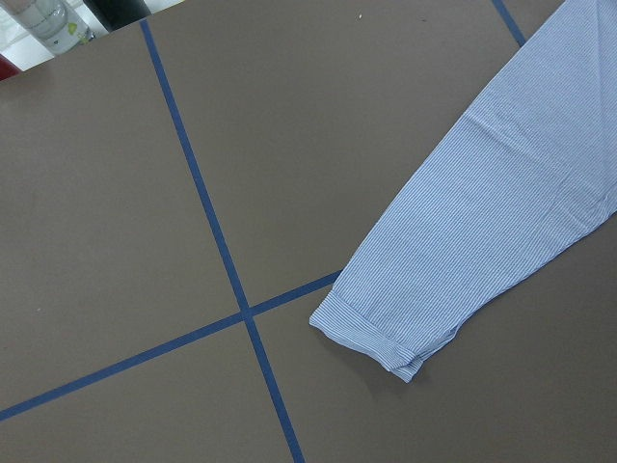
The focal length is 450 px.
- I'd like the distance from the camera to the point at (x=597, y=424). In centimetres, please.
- Around 42.2 cm.
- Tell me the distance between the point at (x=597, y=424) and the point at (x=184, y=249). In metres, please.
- Around 0.451 m.
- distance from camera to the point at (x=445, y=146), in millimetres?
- Around 495 mm.
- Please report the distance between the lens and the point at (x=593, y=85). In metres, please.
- Around 0.491 m.
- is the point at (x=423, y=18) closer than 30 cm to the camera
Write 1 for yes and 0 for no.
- 0
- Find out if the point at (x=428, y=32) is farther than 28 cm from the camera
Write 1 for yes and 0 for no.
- 1
